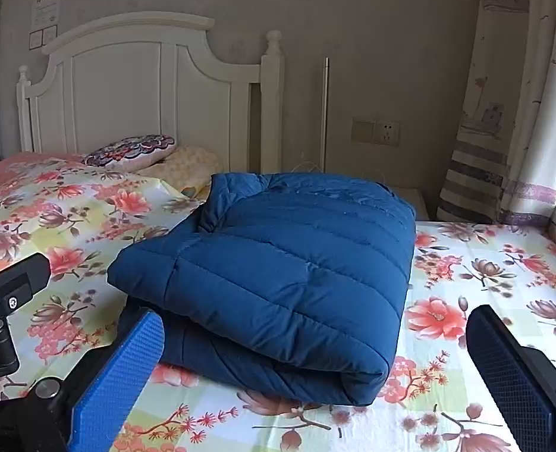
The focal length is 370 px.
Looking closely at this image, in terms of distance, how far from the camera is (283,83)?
1278mm

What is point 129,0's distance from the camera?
130.5cm

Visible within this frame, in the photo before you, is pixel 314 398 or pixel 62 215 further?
pixel 62 215

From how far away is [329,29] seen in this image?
1.162m

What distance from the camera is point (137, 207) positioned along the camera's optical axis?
680mm

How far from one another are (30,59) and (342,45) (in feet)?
5.601

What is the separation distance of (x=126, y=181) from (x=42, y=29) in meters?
1.554

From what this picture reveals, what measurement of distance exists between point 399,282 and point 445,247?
11.02 inches

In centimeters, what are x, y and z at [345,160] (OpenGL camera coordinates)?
(24.6, 23.9, -132.5)

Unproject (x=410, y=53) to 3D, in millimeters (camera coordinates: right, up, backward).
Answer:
(451, 599, -1120)

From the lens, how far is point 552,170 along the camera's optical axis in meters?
0.511

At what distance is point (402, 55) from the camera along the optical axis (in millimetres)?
1130

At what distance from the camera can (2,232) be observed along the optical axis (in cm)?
47.5

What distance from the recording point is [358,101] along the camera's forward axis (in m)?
1.235

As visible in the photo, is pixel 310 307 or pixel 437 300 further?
pixel 437 300

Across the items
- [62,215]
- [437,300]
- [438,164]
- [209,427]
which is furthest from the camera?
[438,164]

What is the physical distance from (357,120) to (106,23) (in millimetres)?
1170
